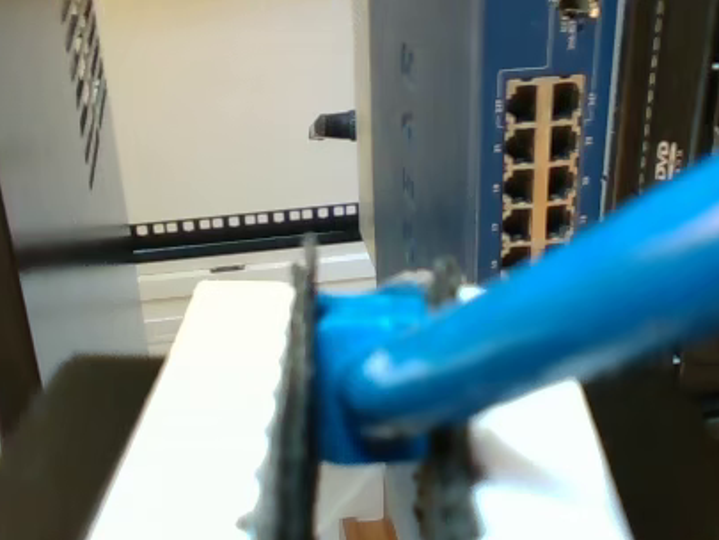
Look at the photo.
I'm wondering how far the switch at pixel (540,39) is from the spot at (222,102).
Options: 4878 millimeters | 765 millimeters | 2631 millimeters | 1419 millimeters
2631 millimeters
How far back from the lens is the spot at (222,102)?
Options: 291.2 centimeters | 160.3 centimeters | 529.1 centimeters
291.2 centimeters
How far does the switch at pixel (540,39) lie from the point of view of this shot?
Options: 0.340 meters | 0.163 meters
0.340 meters
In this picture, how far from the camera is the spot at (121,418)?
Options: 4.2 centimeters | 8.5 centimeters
8.5 centimeters
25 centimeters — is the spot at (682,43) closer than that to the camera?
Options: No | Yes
No
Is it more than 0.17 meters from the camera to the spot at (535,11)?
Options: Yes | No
Yes
